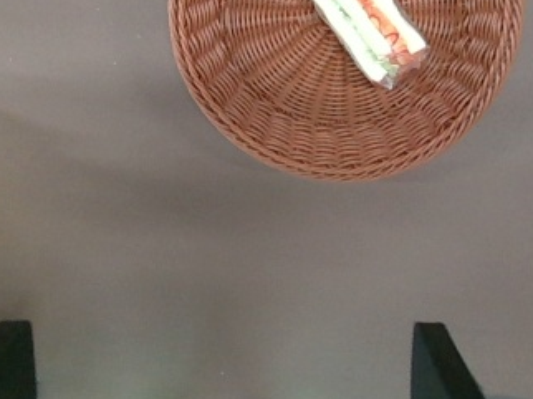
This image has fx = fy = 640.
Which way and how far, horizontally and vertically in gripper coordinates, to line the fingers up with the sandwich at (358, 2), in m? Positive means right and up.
[+0.077, +0.091]
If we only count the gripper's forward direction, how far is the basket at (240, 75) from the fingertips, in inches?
17.5
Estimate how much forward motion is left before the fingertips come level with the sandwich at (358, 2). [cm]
34.7
